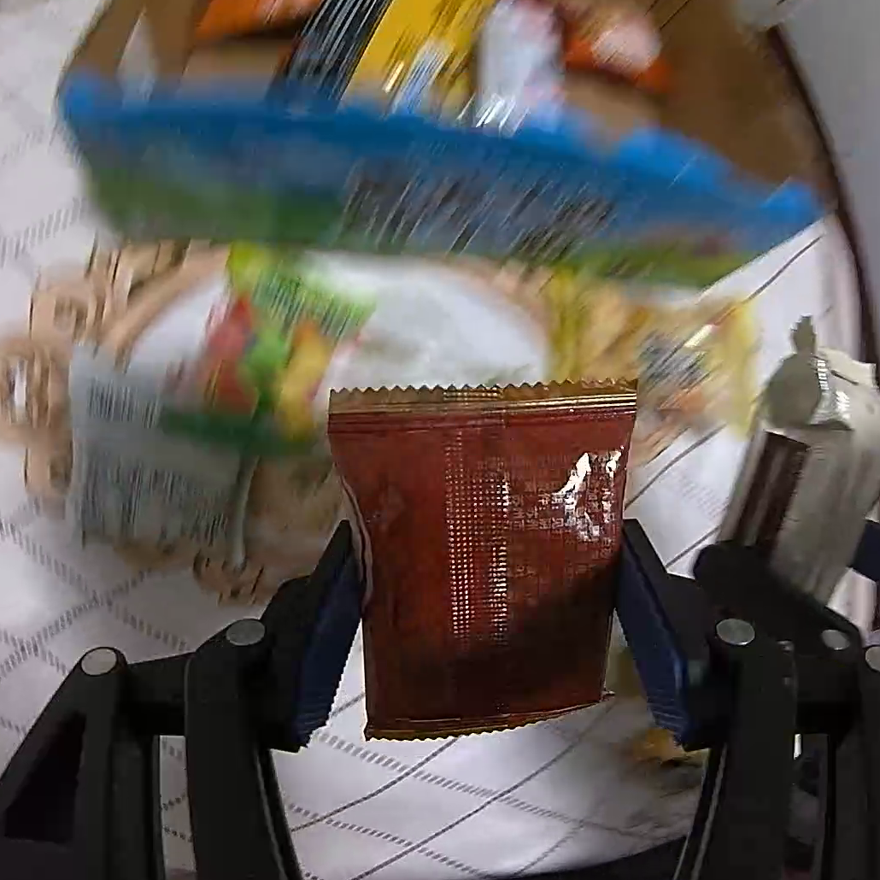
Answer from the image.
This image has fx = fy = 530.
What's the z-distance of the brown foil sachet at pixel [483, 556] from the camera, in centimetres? 10.5 cm
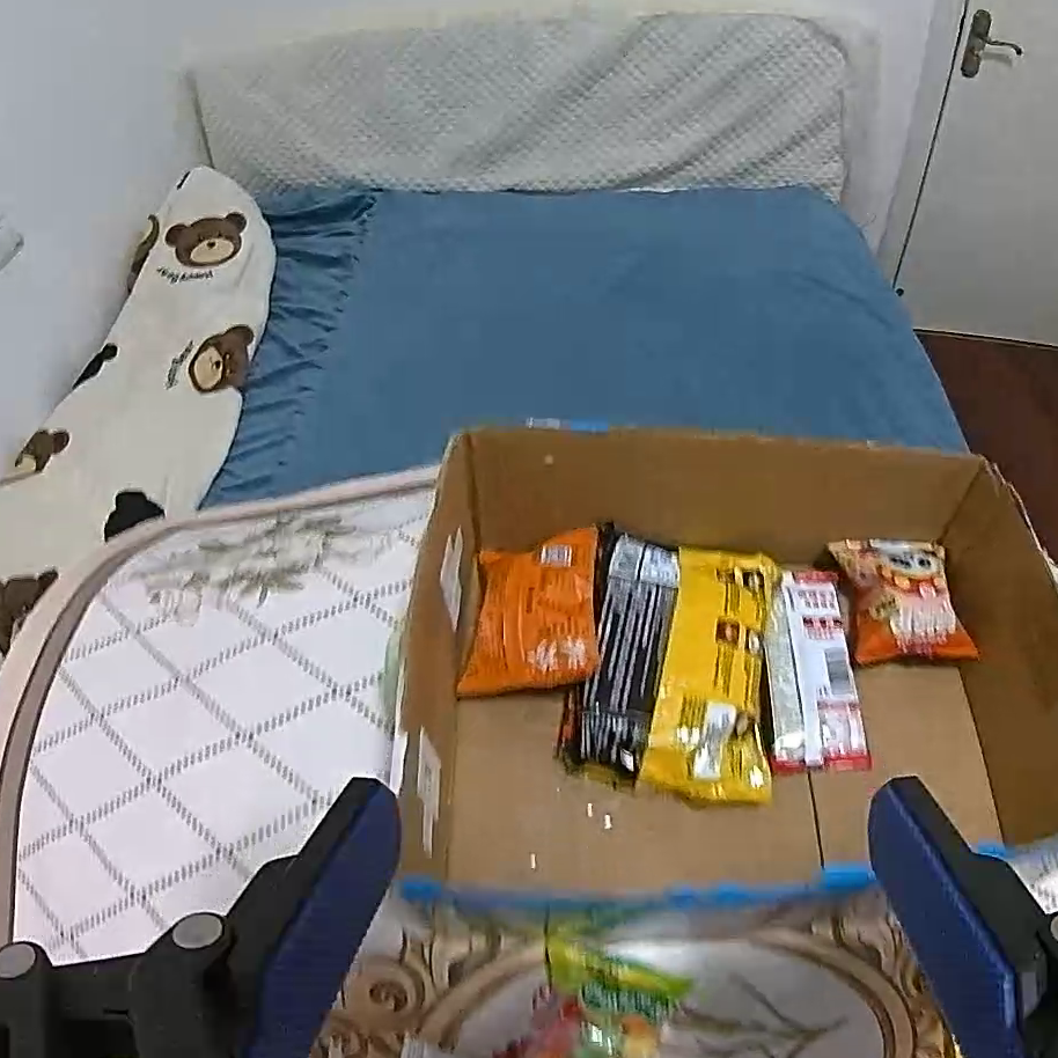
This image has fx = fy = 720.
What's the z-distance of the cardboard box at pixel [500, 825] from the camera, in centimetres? 34.0 cm
